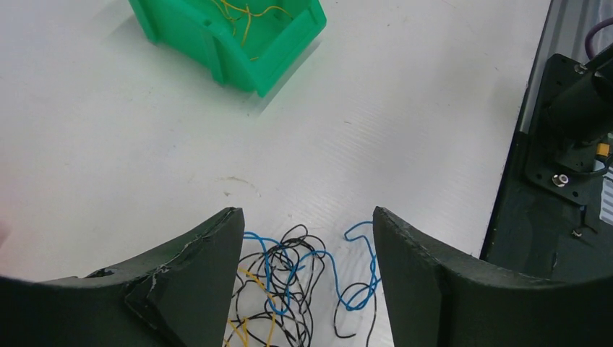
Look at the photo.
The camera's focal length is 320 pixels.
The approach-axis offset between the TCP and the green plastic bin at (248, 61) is 17.3 cm.
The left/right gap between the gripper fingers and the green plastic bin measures 5.4 cm to the left.
